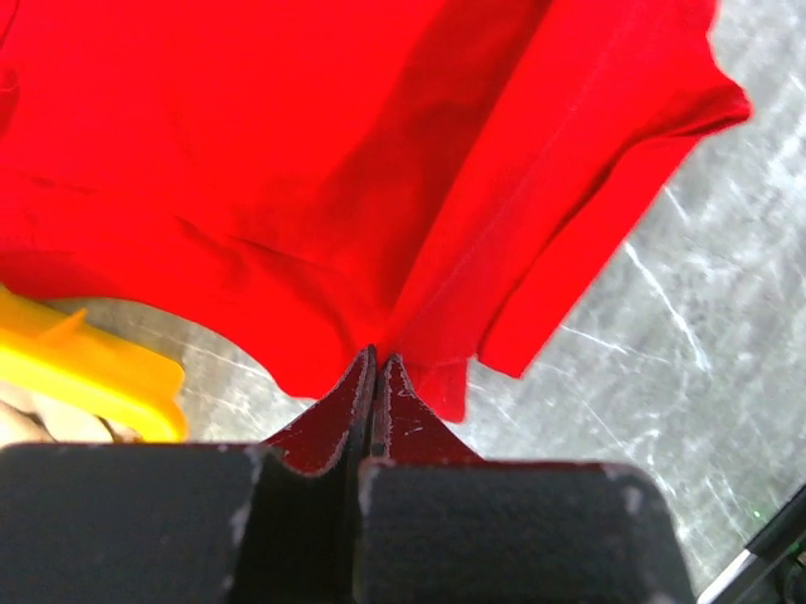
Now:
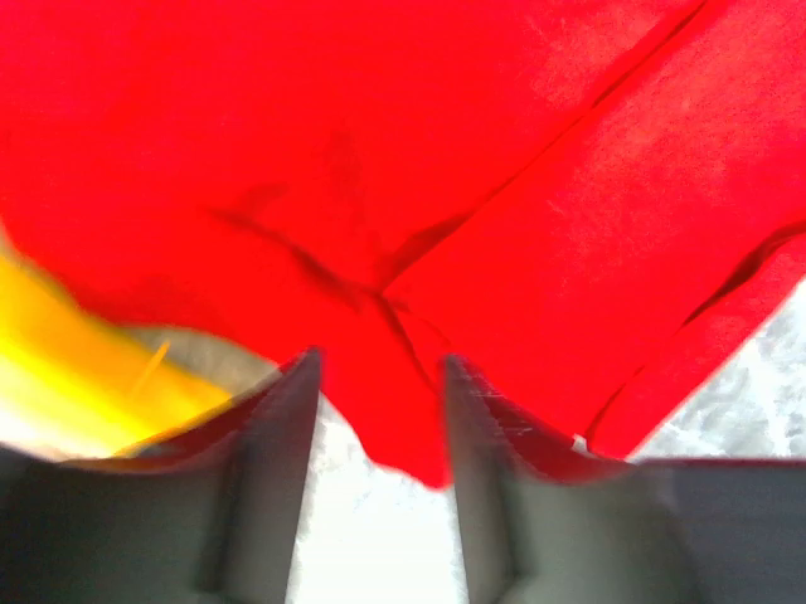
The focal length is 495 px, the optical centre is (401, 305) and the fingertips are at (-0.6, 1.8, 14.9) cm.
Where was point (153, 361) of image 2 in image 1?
[66, 323]
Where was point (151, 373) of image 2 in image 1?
[65, 331]
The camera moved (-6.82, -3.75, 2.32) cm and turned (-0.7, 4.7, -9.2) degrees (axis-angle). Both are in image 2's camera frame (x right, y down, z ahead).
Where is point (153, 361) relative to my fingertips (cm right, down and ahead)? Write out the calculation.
Match in image 1: (66, 323)
Lens distortion: small
Corrected for the turn = (66, 323) rotated by (0.7, -4.7, 9.2) degrees = (5, 257)
Disparity in x = 5 - 153 = -148 px
Pixels from centre = 5 - 401 = -396 px
Depth = (focal length * move right - pixels from centre * move ahead) / disparity = (495 * (-6.82) - (-396) * 2.32) / (-148) = (-3375.9 - (-918.72)) / (-148) = -2457.18 / (-148) = 16.6 cm
Right of the camera = (x - centre x) * depth / focal length = (153 - 401) * 16.6 / 495 = -8.3 cm
Down from the camera = (y - centre y) * depth / focal length = (361 - 305) * 16.6 / 495 = 1.9 cm
From the fingertips = (right, down, depth) - fingertips = (-8.3, 1.9, 16.6) - (-0.6, 1.8, 14.9) = (-7.7, 0.1, 1.7) cm
Between the fingers? no
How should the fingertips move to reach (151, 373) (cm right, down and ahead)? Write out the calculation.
Match in image 1: (65, 331)
Lens distortion: small
Corrected for the turn = (65, 331) rotated by (0.7, -4.7, 9.2) degrees = (3, 266)
Disparity in x = 3 - 151 = -148 px
Pixels from centre = 3 - 401 = -398 px
Depth = (focal length * move right - pixels from centre * move ahead) / disparity = (495 * (-6.82) - (-398) * 2.32) / (-148) = (-3375.9 - (-923.36)) / (-148) = -2452.54 / (-148) = 16.6 cm
Right of the camera = (x - centre x) * depth / focal length = (151 - 401) * 16.6 / 495 = -8.4 cm
Down from the camera = (y - centre y) * depth / focal length = (373 - 305) * 16.6 / 495 = 2.3 cm
From the fingertips = (right, down, depth) - fingertips = (-8.4, 2.3, 16.6) - (-0.6, 1.8, 14.9) = (-7.8, 0.5, 1.7) cm
Between the fingers? no
